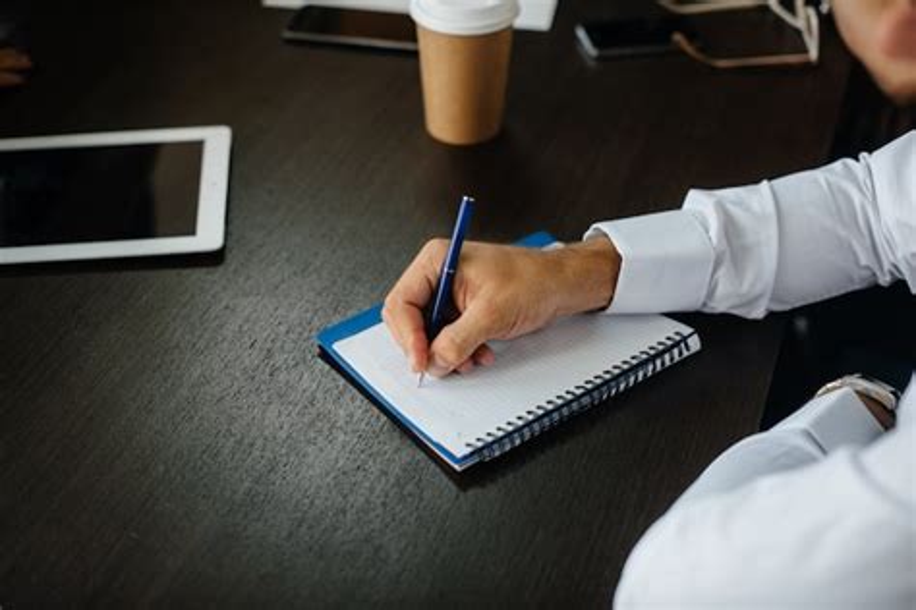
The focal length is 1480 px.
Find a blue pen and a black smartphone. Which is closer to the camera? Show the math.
Blue pen: pixel (447, 275), depth ~ 94.7 cm
Black smartphone: pixel (352, 27), depth ~ 129.1 cm
Compare the depths: 94.7 < 129.1
Closer: blue pen
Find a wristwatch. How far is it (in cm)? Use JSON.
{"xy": [866, 388], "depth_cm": 94.3}
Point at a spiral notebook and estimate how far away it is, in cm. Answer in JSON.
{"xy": [509, 381], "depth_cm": 92.9}
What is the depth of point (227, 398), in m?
0.926
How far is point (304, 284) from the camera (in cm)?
101.7
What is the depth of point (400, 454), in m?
0.893
